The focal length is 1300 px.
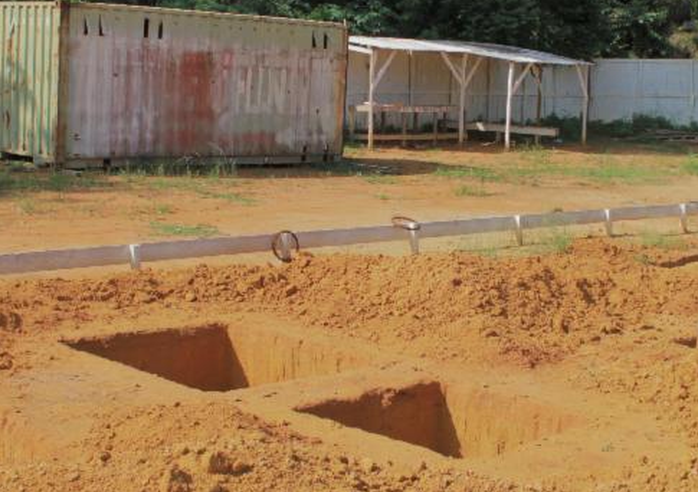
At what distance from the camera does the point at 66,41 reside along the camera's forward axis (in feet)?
65.4

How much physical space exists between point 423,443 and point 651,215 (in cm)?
804

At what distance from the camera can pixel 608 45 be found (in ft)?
124

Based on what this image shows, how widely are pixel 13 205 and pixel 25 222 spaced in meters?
1.52

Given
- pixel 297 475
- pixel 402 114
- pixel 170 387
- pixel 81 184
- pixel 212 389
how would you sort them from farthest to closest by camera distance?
pixel 402 114
pixel 81 184
pixel 212 389
pixel 170 387
pixel 297 475

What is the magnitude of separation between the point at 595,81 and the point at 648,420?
1182 inches

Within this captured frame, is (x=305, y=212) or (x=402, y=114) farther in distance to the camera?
(x=402, y=114)

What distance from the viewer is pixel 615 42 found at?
38.2m

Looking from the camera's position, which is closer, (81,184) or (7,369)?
(7,369)

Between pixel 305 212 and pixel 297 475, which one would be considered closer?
pixel 297 475

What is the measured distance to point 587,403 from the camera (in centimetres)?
842

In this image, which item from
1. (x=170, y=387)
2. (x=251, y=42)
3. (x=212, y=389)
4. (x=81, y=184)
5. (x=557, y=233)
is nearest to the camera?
(x=170, y=387)

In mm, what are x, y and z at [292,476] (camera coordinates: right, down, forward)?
(-246, 1014, 5644)

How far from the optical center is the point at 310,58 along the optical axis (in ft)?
77.3

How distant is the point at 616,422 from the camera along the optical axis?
26.2 feet

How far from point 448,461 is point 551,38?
31202 mm

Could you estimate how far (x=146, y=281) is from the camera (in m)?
10.7

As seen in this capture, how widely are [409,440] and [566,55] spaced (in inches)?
1178

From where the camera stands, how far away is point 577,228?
1660 centimetres

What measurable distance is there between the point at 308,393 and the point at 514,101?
29.2 metres

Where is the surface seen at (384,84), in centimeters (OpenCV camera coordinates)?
(88, -400, 3237)

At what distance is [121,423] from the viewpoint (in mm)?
6462

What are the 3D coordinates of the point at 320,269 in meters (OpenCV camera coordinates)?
(-0.25, 0.21, 11.37)
